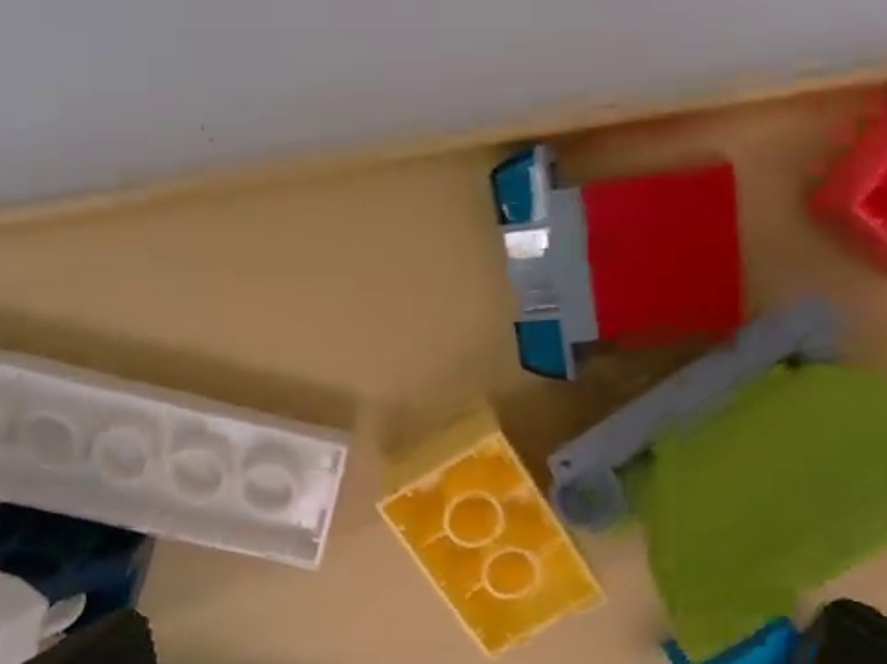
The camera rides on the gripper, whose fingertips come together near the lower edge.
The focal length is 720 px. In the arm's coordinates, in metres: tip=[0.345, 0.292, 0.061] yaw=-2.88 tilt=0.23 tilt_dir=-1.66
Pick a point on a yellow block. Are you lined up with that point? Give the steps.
Yellow block: pixel (494, 549)
Where the gripper would land: (464, 469)
Error right in the picture ≈ 0.006 m
Error up in the picture ≈ -0.019 m
Picture right, in the arm's axes = (cos(yaw), sin(yaw)) = (cos(-2.88), sin(-2.88)) = (-0.966, -0.259)
Picture up, in the arm's axes = (-sin(yaw), cos(yaw)) = (0.259, -0.966)
Move = error right × picture right + error up × picture up = 0.006 × (-0.966, -0.259) + (-0.019) × (0.259, -0.966) = (-0.011, 0.017) m
Target = tip + move = (0.345, 0.292) + (-0.011, 0.017) = (0.334, 0.309) m
Distance to move = √((-0.011)² + 0.017²) = 0.02025 m
Lined up (within 0.02 m)? 0.02025 ≥ 0.02, so no
